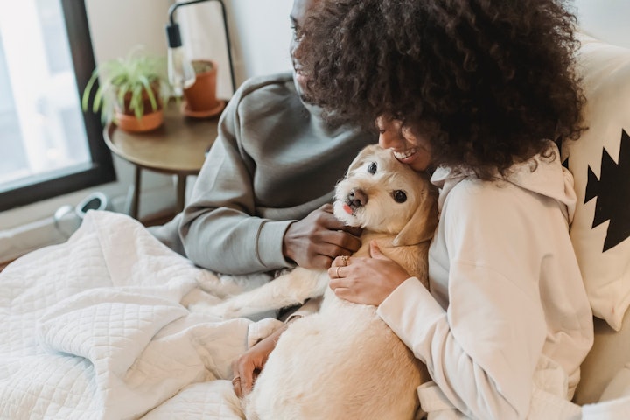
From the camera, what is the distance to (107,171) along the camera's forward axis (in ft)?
8.86

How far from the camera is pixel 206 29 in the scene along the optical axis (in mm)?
2422

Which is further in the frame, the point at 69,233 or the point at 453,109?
the point at 69,233

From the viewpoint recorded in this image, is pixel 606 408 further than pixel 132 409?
No

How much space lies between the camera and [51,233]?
2.63 m

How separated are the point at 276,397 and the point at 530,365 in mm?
398

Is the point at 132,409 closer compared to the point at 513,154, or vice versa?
the point at 513,154

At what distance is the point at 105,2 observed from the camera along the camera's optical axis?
2.45 m

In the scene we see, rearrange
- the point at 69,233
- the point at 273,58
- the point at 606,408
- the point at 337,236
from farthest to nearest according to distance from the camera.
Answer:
the point at 69,233 > the point at 273,58 > the point at 337,236 > the point at 606,408

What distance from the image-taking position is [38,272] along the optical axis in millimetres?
1570

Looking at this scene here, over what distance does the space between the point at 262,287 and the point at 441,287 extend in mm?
468

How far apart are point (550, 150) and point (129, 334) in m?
0.84

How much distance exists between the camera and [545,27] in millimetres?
919

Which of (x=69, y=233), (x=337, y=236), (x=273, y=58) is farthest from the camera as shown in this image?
(x=69, y=233)

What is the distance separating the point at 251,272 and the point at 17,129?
5.29 feet

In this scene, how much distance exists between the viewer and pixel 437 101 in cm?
89

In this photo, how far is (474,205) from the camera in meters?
0.95

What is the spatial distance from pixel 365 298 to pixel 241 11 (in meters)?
1.51

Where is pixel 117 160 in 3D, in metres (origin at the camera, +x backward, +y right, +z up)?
(-2.70, -0.83, 0.21)

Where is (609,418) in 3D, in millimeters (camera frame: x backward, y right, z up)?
(-878, 403, -285)

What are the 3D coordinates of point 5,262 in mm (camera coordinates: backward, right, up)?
(-2568, -1237, -212)

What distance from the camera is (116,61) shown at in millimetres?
2307

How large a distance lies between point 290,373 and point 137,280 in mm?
631
